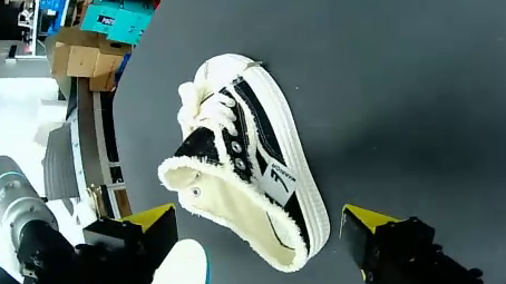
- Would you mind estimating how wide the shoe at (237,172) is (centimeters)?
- Something like 13.6cm.
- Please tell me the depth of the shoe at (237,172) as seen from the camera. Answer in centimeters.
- The shoe at (237,172) sits about 17.9cm away.
